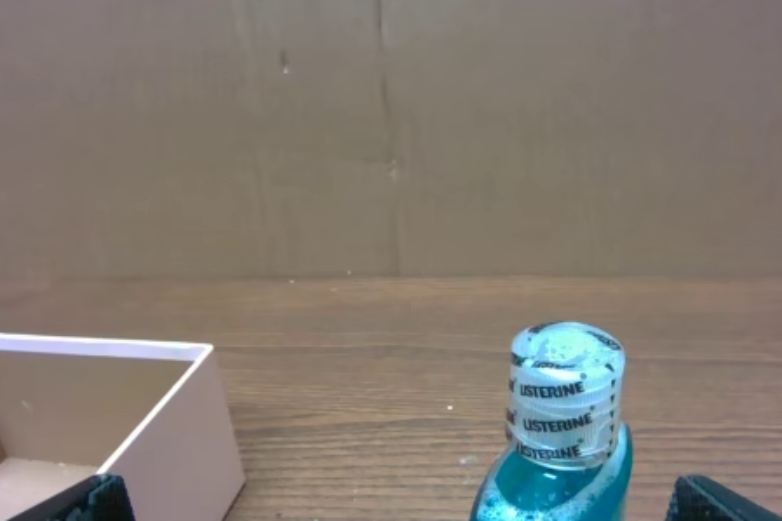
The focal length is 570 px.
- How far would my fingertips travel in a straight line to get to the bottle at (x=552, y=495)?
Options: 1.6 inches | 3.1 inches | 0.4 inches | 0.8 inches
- 3.1 inches
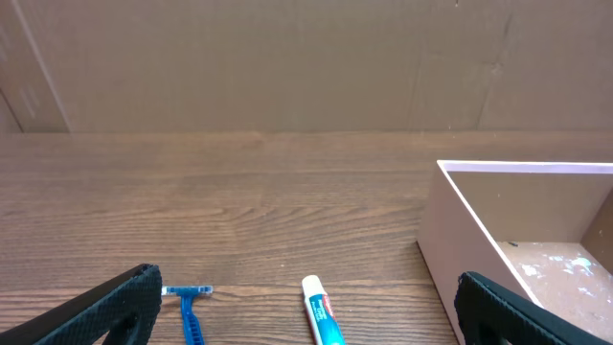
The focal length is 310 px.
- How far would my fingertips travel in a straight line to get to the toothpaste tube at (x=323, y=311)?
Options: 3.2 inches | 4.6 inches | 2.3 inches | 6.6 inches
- 6.6 inches
